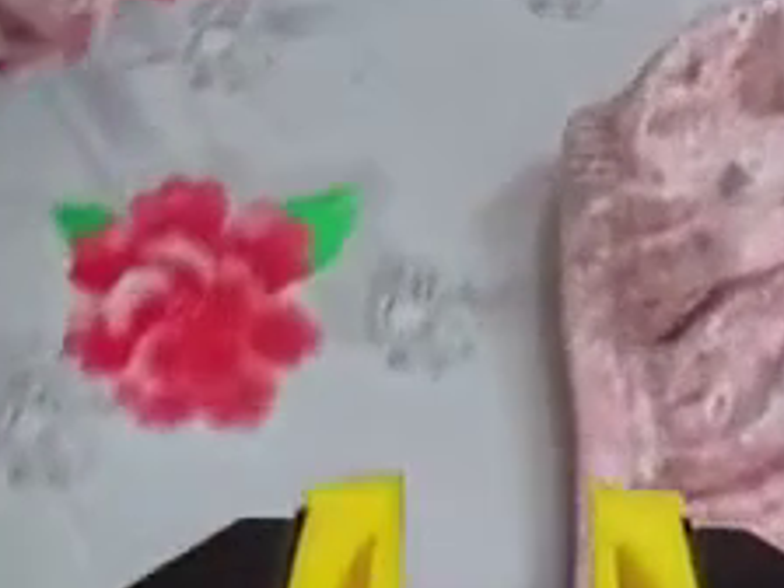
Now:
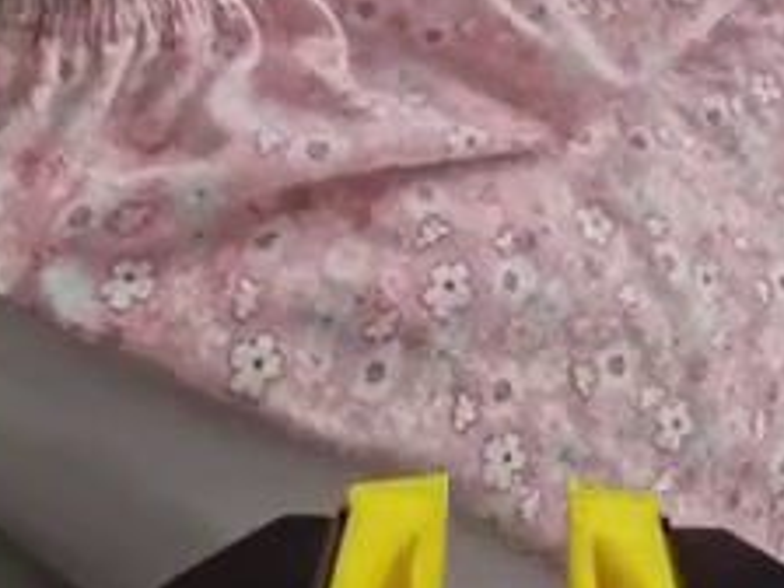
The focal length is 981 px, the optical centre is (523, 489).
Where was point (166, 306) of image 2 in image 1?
out of view
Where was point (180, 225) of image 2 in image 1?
out of view
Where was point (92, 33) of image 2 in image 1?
out of view
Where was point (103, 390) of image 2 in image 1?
out of view
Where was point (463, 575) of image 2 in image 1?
out of view
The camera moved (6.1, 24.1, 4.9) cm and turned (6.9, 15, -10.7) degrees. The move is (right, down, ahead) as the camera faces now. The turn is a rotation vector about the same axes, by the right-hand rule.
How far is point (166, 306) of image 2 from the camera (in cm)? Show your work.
In image 1: out of view, so can't triangulate
Depth ~ 20.6 cm
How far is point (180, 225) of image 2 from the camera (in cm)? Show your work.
In image 1: out of view, so can't triangulate
Depth ~ 20.3 cm
